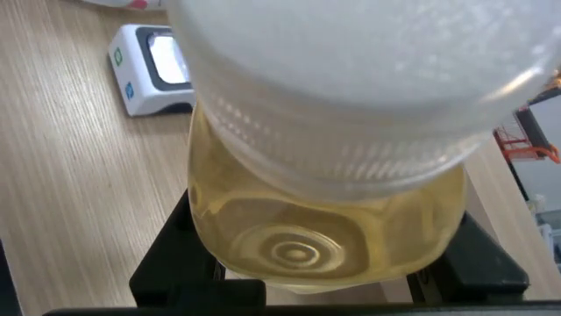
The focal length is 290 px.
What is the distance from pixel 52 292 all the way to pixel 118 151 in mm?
150

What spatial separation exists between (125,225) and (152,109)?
0.138m

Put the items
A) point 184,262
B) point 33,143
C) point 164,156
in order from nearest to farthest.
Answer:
point 184,262
point 33,143
point 164,156

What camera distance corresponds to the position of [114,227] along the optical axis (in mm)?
302

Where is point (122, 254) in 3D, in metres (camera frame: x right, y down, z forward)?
(-0.166, 0.103, 0.299)

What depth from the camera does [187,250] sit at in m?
0.076

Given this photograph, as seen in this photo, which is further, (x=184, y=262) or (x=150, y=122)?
(x=150, y=122)

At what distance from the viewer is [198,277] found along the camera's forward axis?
69 millimetres

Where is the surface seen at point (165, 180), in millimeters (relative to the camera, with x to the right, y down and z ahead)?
(-143, 30, 355)

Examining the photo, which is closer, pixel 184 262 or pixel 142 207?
pixel 184 262

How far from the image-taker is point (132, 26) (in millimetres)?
330

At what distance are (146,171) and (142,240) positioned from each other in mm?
80

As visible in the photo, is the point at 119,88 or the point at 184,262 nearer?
the point at 184,262

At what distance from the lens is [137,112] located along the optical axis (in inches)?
13.39

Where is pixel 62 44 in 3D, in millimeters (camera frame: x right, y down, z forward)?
(-250, -128, 326)

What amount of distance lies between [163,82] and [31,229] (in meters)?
0.192

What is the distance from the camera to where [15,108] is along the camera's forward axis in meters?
0.279

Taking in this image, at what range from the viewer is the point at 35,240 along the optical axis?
0.258m

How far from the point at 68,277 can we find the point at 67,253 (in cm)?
2.2

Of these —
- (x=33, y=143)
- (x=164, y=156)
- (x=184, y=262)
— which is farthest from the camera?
(x=164, y=156)

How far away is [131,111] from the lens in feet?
1.114

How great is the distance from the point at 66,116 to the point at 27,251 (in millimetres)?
138

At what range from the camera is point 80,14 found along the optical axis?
13.83 inches
